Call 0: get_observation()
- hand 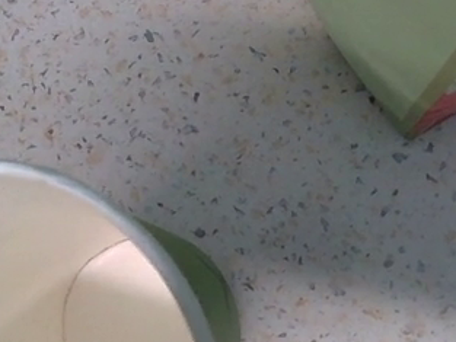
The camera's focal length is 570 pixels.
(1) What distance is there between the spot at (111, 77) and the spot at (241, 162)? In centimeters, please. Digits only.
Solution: 5.8
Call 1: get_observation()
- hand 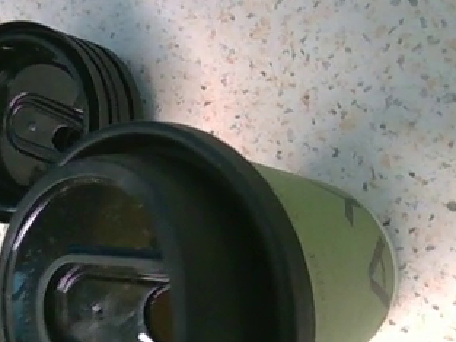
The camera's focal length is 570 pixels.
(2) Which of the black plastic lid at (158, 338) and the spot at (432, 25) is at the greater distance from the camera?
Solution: spot at (432, 25)
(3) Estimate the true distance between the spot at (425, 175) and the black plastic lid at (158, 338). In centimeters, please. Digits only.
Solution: 12.5
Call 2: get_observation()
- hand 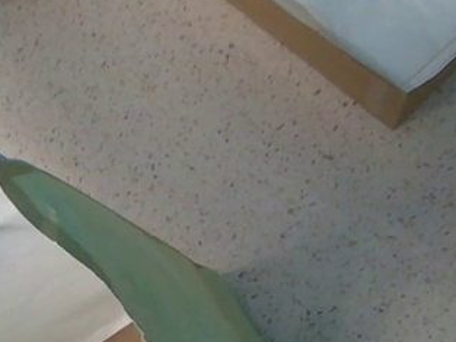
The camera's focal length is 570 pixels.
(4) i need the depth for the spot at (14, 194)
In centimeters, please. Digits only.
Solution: 12.4
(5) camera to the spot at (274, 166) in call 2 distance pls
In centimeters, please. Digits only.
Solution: 39.1
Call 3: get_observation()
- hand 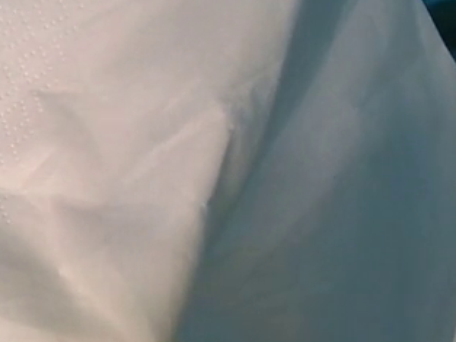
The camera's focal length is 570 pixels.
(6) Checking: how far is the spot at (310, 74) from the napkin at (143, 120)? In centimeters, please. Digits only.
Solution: 3.5
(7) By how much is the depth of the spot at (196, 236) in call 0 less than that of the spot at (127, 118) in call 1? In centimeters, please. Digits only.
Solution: 5.4
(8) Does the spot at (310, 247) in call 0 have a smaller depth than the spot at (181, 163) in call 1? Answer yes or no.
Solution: no
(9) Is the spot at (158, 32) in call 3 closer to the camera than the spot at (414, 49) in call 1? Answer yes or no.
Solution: yes
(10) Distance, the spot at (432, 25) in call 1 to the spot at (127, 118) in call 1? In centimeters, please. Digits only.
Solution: 12.7
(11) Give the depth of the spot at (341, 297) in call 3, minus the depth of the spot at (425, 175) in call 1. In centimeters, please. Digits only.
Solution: -8.1
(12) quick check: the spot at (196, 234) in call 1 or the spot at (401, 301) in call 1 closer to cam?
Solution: spot at (196, 234) in call 1
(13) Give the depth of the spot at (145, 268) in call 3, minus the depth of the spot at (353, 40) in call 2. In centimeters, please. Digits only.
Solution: -26.0
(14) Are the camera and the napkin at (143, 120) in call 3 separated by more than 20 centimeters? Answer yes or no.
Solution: no
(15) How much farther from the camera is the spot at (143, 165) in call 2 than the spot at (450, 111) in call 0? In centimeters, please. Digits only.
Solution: 23.4
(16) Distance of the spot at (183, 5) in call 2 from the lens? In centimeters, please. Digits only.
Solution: 43.6
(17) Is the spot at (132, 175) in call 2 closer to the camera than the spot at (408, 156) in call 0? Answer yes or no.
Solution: no
